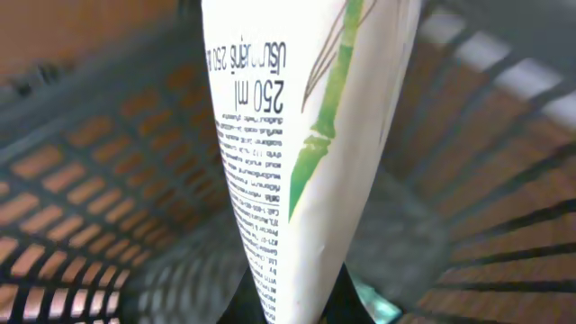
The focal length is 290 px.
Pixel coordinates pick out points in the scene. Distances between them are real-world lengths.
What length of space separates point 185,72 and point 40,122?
9.7 cm

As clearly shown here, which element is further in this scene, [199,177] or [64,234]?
[199,177]

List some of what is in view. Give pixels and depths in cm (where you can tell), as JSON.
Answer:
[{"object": "basket", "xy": [81, 207], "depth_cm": 23.8}, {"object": "white tube", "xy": [306, 135]}]

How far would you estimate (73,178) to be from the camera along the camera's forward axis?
21.8cm

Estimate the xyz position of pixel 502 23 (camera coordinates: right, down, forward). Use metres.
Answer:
(0.138, -0.090, 0.187)

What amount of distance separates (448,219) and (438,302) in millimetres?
101

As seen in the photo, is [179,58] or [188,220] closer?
[179,58]

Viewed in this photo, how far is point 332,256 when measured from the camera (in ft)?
0.21

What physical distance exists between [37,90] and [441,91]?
29.4cm

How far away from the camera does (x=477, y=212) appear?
0.946 ft

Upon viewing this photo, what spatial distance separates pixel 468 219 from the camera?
0.993 ft

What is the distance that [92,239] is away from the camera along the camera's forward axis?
26.8 cm

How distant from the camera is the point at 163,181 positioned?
282 mm

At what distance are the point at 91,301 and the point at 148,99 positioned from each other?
0.22 metres

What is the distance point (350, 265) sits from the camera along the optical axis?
0.34m

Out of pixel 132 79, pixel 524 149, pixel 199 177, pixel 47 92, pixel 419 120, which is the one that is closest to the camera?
pixel 47 92

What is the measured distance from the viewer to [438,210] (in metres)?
0.34

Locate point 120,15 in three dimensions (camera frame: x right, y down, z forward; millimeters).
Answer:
(-142, -124, 243)
